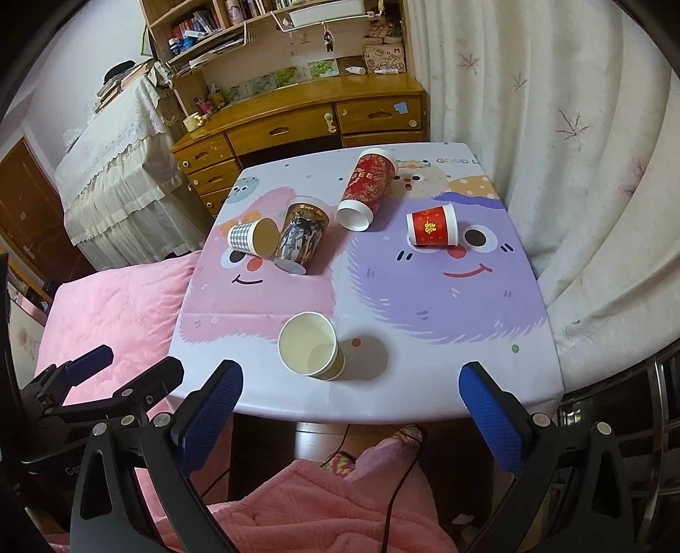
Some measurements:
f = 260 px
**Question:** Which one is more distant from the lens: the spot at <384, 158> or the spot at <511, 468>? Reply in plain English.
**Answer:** That's the spot at <384, 158>.

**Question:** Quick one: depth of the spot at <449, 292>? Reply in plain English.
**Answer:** I'd say 46.2 cm.

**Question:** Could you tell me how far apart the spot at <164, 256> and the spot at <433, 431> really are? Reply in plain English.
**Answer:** I get 224.8 cm.

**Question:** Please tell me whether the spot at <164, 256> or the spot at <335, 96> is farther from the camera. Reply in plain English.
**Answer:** Farther: the spot at <164, 256>

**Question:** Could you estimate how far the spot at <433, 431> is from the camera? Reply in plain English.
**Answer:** The depth is 101.5 cm.

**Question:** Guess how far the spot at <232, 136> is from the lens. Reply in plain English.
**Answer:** Depth: 109.6 cm.

